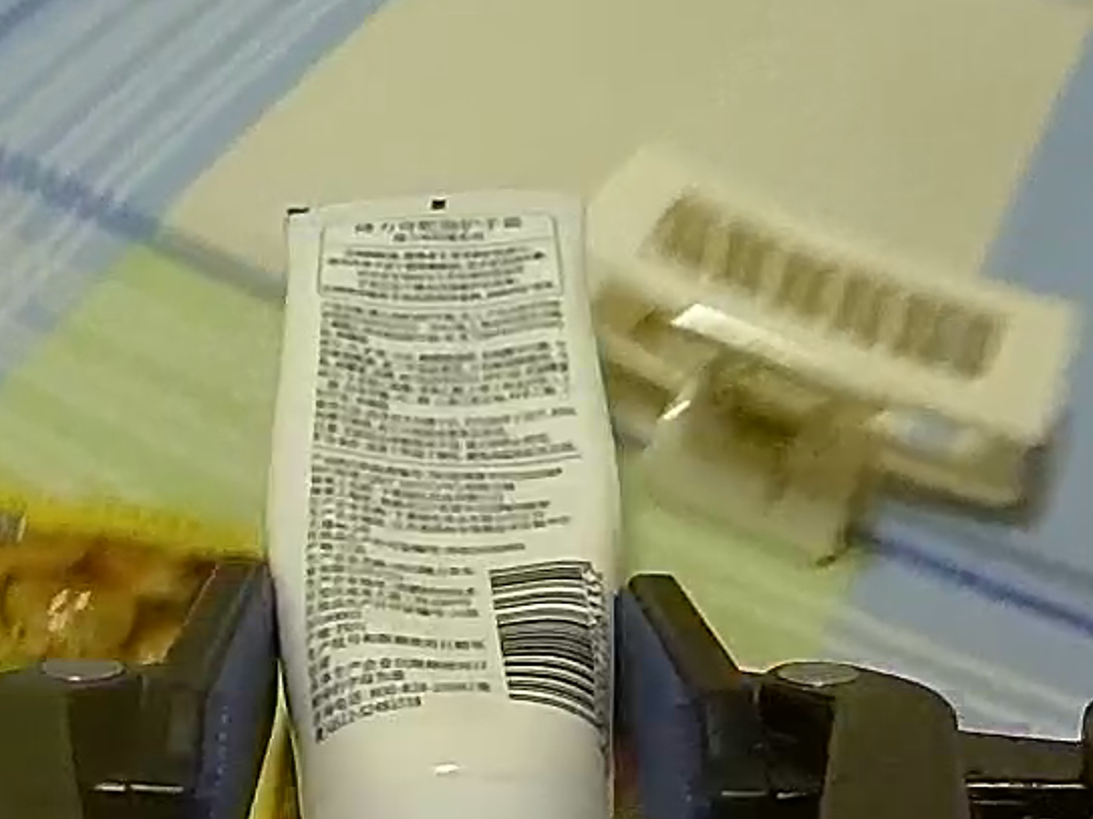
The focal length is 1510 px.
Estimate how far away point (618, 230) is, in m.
0.243
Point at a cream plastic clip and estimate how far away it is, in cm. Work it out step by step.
Position in the image: (790, 367)
Edge pixels: (742, 528), (854, 236)
Span in the image = √((854 - 742)² + (528 - 236)²) = 313 px
Real span ≈ 5.0 cm
Depth = focal length × real span / span in the image = 1510 × 5.0 / 313 = 24.1 cm
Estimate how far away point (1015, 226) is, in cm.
28.2
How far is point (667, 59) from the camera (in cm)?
32.0
